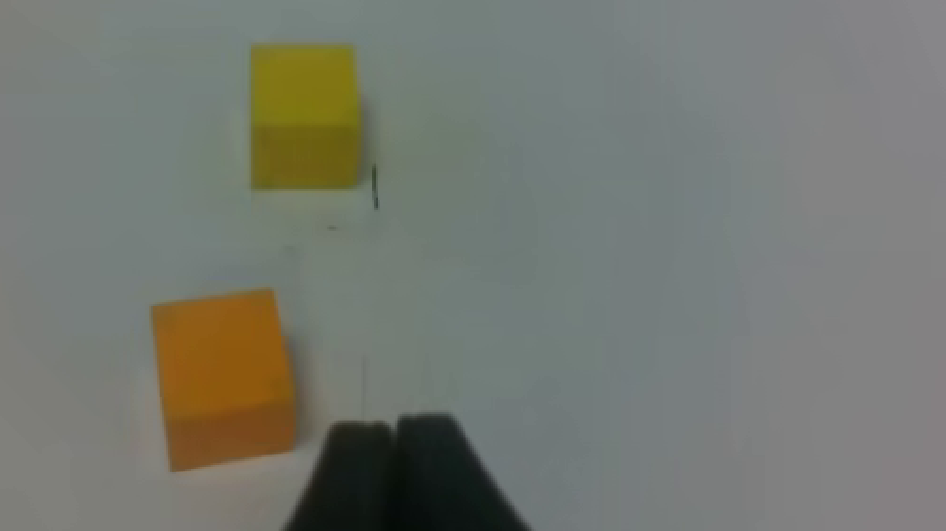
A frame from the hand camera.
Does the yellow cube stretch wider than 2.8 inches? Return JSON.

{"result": false}

